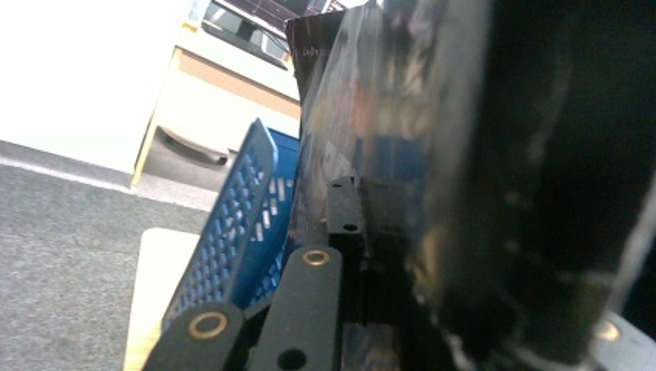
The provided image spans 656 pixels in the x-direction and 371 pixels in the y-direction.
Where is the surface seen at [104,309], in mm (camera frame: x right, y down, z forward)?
(-677, 376, 1005)

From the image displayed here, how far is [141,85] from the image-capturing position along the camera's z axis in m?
1.325

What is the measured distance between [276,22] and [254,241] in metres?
1.785

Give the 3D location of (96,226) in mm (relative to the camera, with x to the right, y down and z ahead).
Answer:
(-869, 153, 1249)

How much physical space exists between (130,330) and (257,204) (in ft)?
0.814

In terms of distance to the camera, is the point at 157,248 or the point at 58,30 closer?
the point at 157,248

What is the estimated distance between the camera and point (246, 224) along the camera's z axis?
0.848 feet

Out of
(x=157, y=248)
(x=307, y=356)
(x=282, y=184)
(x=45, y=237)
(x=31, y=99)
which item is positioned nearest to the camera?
(x=307, y=356)

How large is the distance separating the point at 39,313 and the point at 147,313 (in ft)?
2.628

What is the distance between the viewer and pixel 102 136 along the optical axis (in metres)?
1.380

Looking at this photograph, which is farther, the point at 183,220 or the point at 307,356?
the point at 183,220

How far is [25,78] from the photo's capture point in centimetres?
119.6

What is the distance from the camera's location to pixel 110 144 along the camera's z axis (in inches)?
55.32

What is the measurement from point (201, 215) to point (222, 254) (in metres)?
1.443

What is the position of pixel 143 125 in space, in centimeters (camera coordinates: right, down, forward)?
(-78.1, -25.2, 140.6)

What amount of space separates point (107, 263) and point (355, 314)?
132.4cm

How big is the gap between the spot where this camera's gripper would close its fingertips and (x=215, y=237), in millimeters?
228

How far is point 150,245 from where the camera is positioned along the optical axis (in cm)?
48.0

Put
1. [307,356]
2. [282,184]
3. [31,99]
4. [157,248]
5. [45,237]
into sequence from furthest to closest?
[31,99] → [45,237] → [157,248] → [282,184] → [307,356]

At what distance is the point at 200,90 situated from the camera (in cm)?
144.1

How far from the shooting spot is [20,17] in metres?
1.109

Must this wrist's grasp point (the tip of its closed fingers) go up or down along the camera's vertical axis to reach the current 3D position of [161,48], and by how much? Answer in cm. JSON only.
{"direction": "up", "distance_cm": 53.4}

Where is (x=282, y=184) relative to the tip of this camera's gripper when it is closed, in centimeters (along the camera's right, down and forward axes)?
(-4.3, -0.8, 13.3)

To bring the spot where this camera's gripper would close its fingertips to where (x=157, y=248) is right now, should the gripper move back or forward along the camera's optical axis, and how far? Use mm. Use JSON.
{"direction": "forward", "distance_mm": 367}

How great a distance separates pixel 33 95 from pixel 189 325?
1.627 meters

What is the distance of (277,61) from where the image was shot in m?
1.802

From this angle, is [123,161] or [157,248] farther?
[123,161]
